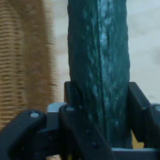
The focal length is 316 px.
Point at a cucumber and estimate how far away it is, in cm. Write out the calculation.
Position in the image: (98, 20)
Edges: (68, 33), (127, 31)
Apparent span = √((127 − 68)² + (33 − 31)²) = 59 px
Real span ≈ 3.1 cm
Distance = focal length × real span / apparent span = 316 × 3.1 / 59 = 16.6 cm
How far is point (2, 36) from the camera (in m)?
0.412
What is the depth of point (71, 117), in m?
0.126
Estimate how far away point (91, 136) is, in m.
0.109
